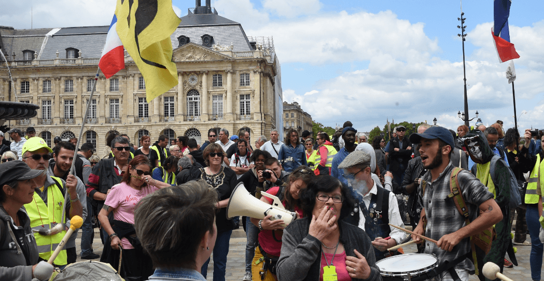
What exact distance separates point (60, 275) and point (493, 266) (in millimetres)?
2270

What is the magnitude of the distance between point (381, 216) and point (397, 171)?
6453 millimetres

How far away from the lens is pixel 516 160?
8.43 m

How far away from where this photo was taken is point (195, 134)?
59107mm

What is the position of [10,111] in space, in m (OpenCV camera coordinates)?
(-7.06, -0.78, 13.04)

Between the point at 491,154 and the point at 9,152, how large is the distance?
276 inches

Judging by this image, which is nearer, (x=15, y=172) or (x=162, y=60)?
(x=15, y=172)

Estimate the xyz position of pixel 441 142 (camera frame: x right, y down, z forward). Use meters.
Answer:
(1.35, 0.01, 3.84)

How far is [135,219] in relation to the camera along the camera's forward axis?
1.79 metres

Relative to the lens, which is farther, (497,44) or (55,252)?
(497,44)

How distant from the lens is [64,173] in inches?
231

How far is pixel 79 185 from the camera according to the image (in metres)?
5.07

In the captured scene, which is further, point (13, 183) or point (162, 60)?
point (162, 60)

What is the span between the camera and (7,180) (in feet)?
9.73

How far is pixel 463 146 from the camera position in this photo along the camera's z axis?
6107 millimetres

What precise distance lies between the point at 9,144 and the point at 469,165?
10681 mm

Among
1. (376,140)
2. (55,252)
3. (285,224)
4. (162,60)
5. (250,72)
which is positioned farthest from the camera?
(250,72)

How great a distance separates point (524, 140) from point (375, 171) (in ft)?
18.1

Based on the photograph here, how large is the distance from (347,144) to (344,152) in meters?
0.52

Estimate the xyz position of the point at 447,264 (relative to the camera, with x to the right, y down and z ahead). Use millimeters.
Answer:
(1315, 925, 3603)

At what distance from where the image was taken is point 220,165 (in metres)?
6.26

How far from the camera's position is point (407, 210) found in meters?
8.49

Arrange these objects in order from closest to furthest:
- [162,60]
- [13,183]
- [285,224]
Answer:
[13,183] < [285,224] < [162,60]
